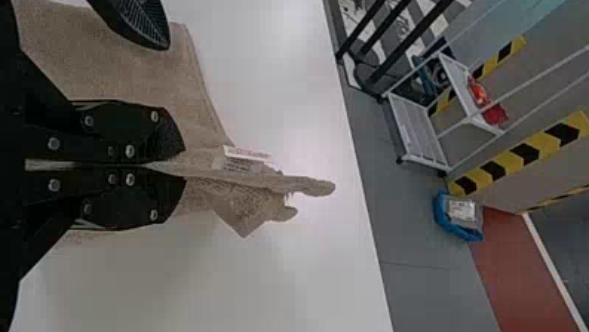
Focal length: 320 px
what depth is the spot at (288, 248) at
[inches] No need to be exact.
13 in from the camera.
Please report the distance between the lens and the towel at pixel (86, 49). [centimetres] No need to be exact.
The camera is 33 cm from the towel at pixel (86, 49).
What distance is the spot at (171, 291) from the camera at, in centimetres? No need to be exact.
26 cm from the camera.
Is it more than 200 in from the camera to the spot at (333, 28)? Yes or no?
No.
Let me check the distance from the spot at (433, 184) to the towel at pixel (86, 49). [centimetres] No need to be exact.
approx 208 cm
